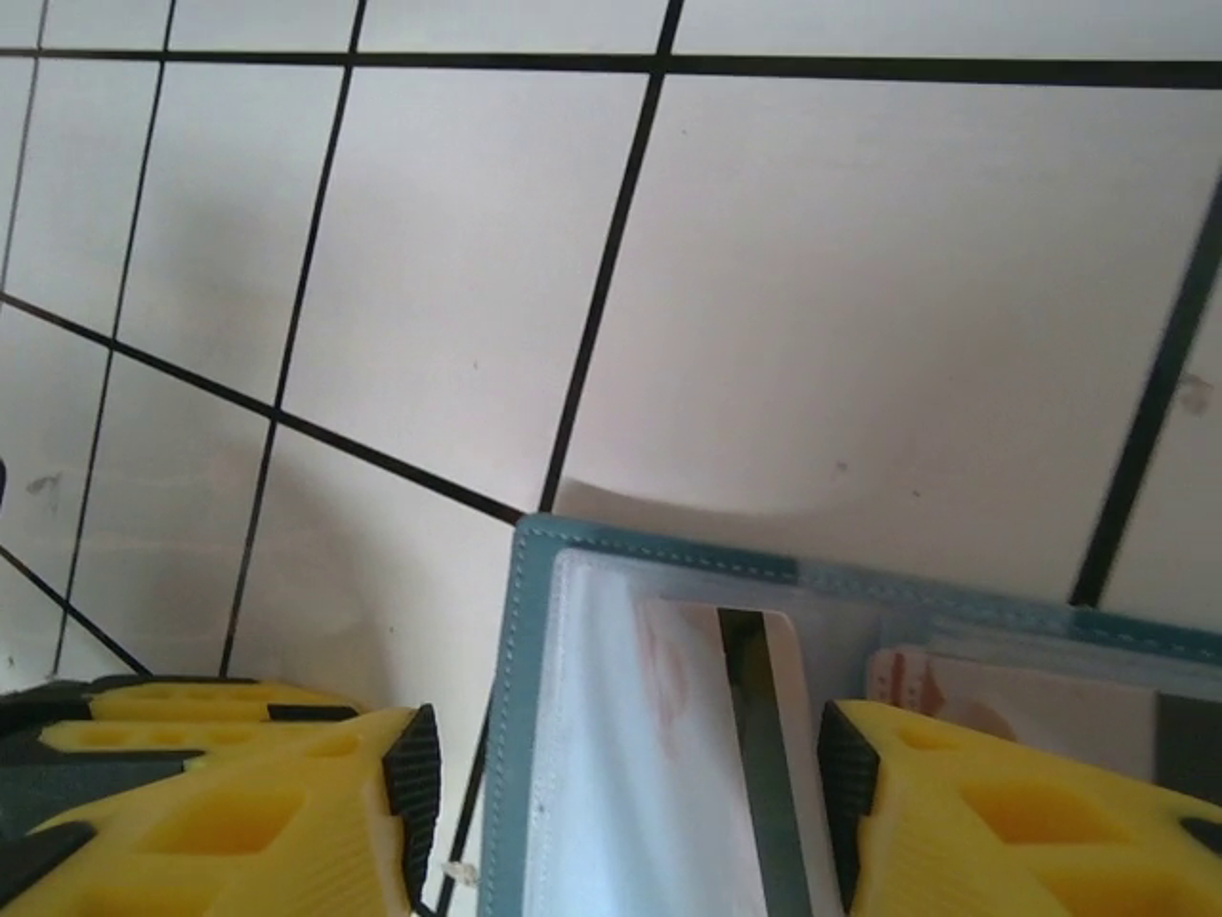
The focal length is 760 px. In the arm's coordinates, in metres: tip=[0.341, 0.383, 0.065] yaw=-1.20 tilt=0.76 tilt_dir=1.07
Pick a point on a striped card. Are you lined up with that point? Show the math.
Striped card: pixel (755, 734)
Where the gripper would land if lowered straight down: (748, 688)
Error right in the picture ~ 0.000 m
Error up in the picture ~ -0.008 m
Picture right, in the arm's axes = (cos(yaw), sin(yaw)) = (cos(-1.20), sin(-1.20)) = (0.362, -0.932)
Picture up, in the arm's axes = (-sin(yaw), cos(yaw)) = (0.932, 0.362)
Move = error right * picture right + error up * picture up = 0.000 * (0.362, -0.932) + (-0.008) * (0.932, 0.362) = (-0.007, -0.003) m
New position = tip + move = (0.341, 0.383) + (-0.007, -0.003) = (0.334, 0.380) m
Distance to move = sqrt((-0.007)**2 + (-0.003)**2) = 0.008 m
Lined up (within 0.02 m)? 0.008 < 0.02, so yes
